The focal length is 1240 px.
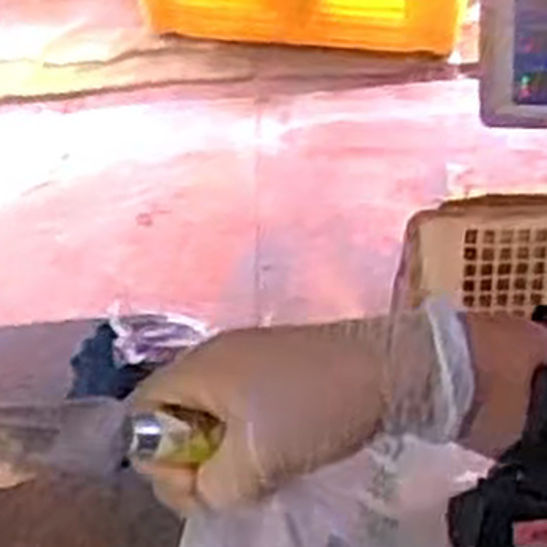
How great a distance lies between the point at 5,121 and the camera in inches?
88.10

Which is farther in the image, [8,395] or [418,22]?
[418,22]

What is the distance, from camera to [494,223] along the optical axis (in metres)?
1.058

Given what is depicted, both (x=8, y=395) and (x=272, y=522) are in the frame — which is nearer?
(x=272, y=522)

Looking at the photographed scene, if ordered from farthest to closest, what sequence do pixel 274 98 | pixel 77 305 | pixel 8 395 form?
pixel 274 98 → pixel 77 305 → pixel 8 395

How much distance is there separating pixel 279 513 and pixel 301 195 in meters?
1.576

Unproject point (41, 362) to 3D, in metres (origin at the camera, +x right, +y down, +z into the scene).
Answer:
(-0.322, 0.123, 1.745)

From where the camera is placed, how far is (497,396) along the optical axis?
0.502 meters

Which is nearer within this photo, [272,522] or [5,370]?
[272,522]

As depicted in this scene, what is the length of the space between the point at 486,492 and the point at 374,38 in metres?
1.823

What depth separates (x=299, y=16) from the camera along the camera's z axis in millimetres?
2248

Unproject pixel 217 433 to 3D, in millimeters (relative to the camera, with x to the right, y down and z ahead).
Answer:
(-22, 63, 500)

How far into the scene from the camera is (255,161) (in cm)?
210.1

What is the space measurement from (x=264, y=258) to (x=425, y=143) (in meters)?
0.348

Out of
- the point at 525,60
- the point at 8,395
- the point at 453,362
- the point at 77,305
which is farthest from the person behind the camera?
the point at 77,305

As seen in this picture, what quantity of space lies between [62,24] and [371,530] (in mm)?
2035

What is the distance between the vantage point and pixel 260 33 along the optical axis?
2.318 m

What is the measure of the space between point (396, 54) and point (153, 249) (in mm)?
609

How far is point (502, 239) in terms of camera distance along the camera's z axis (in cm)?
106.6

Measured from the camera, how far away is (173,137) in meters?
2.160

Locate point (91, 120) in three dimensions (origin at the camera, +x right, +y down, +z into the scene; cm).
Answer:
(-32.5, -27.5, 222.4)

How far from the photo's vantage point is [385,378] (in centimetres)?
48.7

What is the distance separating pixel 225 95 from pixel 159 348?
2.368ft
